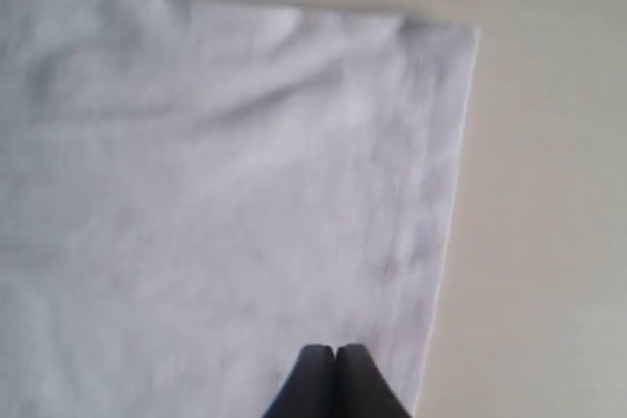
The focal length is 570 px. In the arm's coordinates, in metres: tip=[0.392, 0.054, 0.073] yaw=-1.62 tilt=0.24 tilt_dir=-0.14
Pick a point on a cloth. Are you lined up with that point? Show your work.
Cloth: at (208, 186)
Spot straight below the gripper: (320, 285)
Offset right in the image ≈ -0.041 m
Offset up in the image ≈ 0.035 m
Image right, in the arm's axes = (cos(yaw), sin(yaw)) = (cos(-1.62), sin(-1.62)) = (-0.049, -0.999)
Image up, in the arm's axes = (-sin(yaw), cos(yaw)) = (0.999, -0.049)
Move = offset right · image right + offset up · image up = -0.041 · (-0.049, -0.999) + 0.035 · (0.999, -0.049) = (0.037, 0.039) m
Goal = tip + move = (0.392, 0.054) + (0.037, 0.039) = (0.429, 0.093) m
Distance to move = √(0.037² + 0.039²) = 0.054 m
Lined up (within 0.02 m)? 0.054 ≥ 0.02, so no
